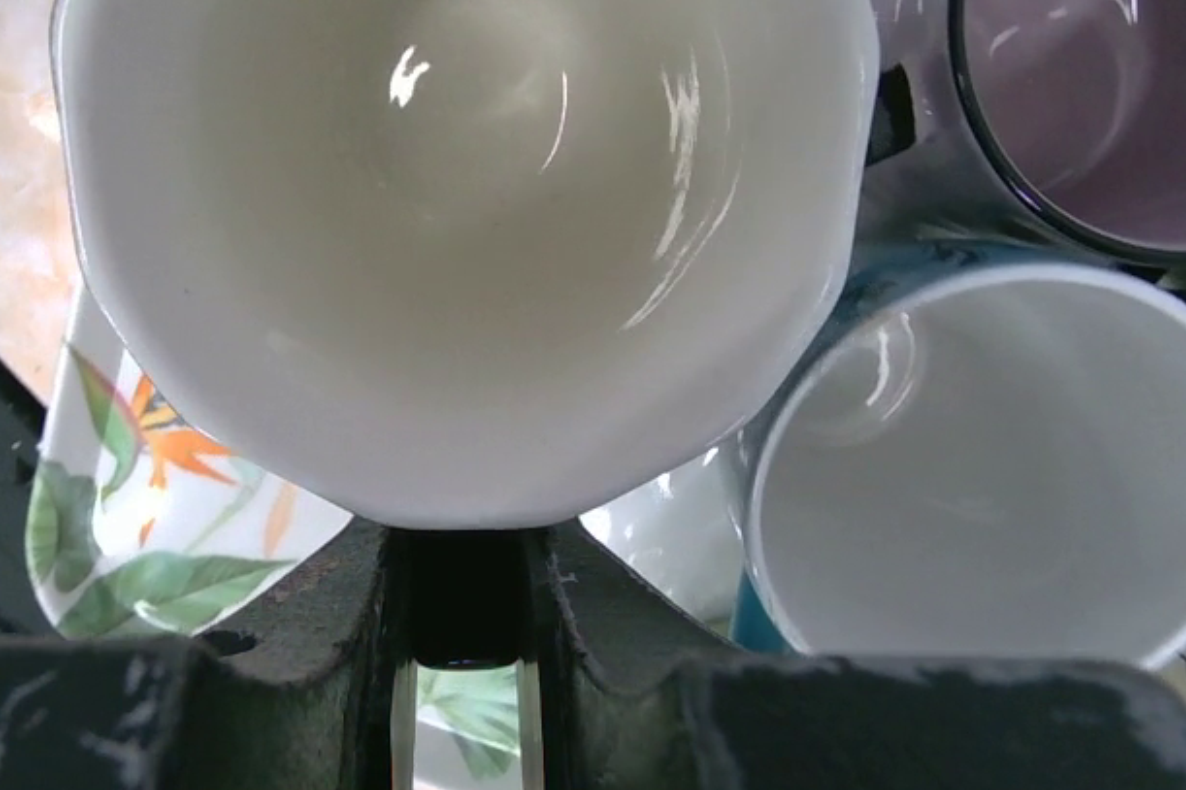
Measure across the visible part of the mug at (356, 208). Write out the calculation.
Physical size ≈ 7.7 cm
Endpoints: (74, 208), (855, 208)
Size in the image = 855 − 74 = 781 px
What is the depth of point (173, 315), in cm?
8.7
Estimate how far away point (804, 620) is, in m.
0.146
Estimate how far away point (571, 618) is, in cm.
7.9
